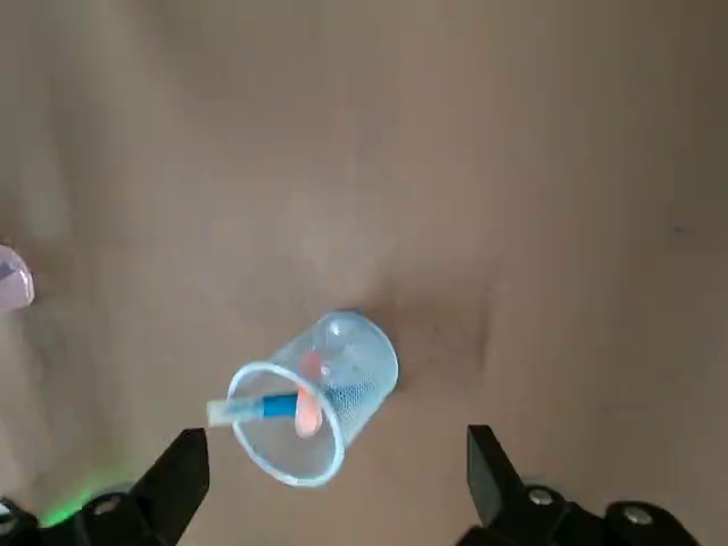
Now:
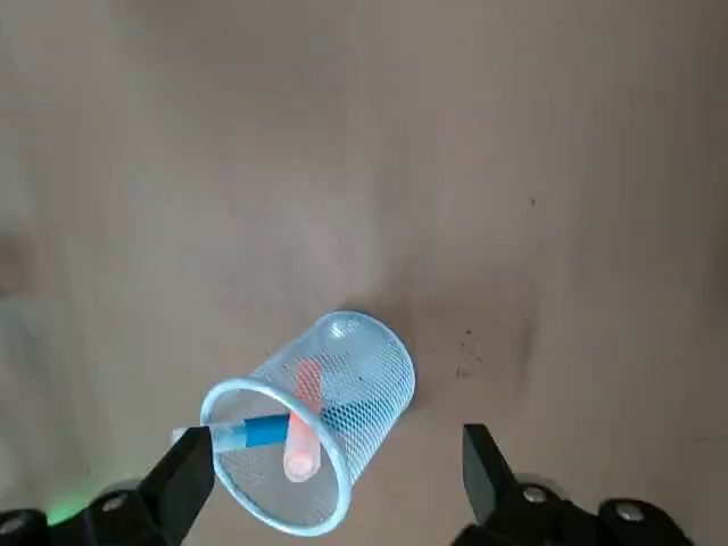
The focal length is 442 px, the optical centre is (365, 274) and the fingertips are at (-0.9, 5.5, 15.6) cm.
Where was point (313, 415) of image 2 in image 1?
[317, 390]
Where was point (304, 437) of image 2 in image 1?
[310, 406]
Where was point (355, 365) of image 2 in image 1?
[350, 358]
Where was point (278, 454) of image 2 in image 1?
[287, 424]
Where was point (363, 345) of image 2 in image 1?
[356, 341]
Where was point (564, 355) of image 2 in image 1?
[513, 345]
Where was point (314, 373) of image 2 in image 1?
[317, 361]
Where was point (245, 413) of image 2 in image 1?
[261, 392]
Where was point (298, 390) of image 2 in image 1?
[305, 372]
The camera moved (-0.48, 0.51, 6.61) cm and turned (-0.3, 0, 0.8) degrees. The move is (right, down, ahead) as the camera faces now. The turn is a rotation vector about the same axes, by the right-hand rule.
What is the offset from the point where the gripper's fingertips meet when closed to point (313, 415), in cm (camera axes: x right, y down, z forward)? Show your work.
In image 1: (317, 390)
Lens distortion: small
Corrected for the turn = (317, 390) rotated by (0.3, 0, -0.8) degrees = (319, 388)
Parallax in y = 388 - 415 = -27 px
Pixels from centre = 388 - 274 = 114 px
Depth = (focal length * move down - pixels from centre * move ahead) / parallax = (442 * 0.51 - 114 * 6.61) / (-27) = (225.42 - 753.54) / (-27) = -528.12 / (-27) = 19.6 cm
Right of the camera = (x - centre x) * depth / focal length = (313 - 365) * 19.6 / 442 = -2.3 cm
Down from the camera = (y - centre y) * depth / focal length = (415 - 274) * 19.6 / 442 = 6.3 cm
Offset = (right, down, depth) - fingertips = (-2.3, 6.3, 19.6) - (-0.9, 5.5, 15.6) = (-1.4, 0.8, 4.0) cm
If I closed now, would that point be between the fingertips? no
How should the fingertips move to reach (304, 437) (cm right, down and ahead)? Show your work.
In image 1: (310, 406)
Lens distortion: small
Corrected for the turn = (310, 406) rotated by (0.3, 0, -0.8) degrees = (312, 404)
Parallax in y = 404 - 437 = -33 px
Pixels from centre = 404 - 274 = 130 px
Depth = (focal length * move down - pixels from centre * move ahead) / parallax = (442 * 0.51 - 130 * 6.61) / (-33) = (225.42 - 859.3) / (-33) = -633.88 / (-33) = 19.2 cm
Right of the camera = (x - centre x) * depth / focal length = (304 - 365) * 19.2 / 442 = -2.6 cm
Down from the camera = (y - centre y) * depth / focal length = (437 - 274) * 19.2 / 442 = 7.1 cm
Offset = (right, down, depth) - fingertips = (-2.6, 7.1, 19.2) - (-0.9, 5.5, 15.6) = (-1.7, 1.6, 3.6) cm
If I closed now, would that point be between the fingertips? no
